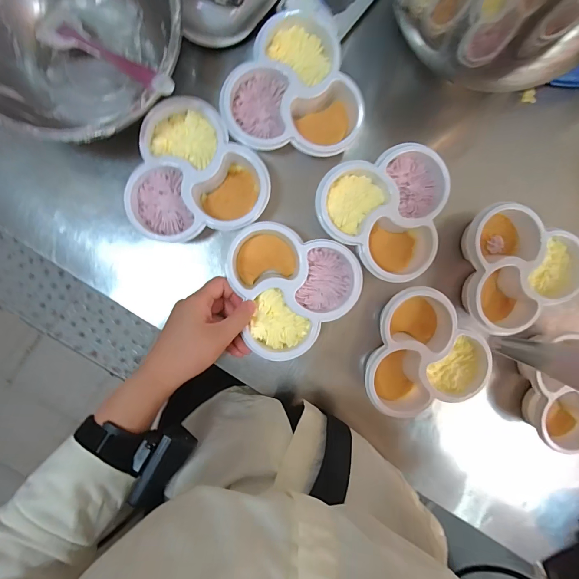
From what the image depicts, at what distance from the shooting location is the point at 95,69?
0.36m

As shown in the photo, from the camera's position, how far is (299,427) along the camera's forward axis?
33.3 cm

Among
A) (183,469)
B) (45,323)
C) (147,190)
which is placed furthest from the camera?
(45,323)

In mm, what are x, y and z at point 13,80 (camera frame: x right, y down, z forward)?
(-285, -216, 349)

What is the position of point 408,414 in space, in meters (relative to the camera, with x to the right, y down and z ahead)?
(0.129, 0.136, 0.366)

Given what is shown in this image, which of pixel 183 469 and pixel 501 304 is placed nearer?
pixel 183 469

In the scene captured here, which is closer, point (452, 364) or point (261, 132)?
point (261, 132)

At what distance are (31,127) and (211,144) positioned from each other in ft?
0.51

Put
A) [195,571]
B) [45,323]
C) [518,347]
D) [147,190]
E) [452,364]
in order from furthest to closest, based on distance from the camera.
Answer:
[45,323]
[452,364]
[147,190]
[518,347]
[195,571]

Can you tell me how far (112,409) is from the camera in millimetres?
291

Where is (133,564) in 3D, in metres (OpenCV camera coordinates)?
(-0.082, 0.145, 0.179)

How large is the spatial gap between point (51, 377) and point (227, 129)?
45.48 inches

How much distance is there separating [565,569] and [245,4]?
0.56 m

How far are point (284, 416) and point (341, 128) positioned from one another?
0.32 m

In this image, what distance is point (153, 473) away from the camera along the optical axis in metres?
0.30

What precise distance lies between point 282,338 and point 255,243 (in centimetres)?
10.9

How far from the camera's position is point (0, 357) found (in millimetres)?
1114

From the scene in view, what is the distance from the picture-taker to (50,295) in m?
1.08

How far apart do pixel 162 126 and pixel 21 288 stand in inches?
41.23

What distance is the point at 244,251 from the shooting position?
375 mm

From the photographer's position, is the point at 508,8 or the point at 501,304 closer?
the point at 508,8

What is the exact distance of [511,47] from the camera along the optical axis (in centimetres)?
30.5

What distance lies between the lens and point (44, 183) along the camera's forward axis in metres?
0.37
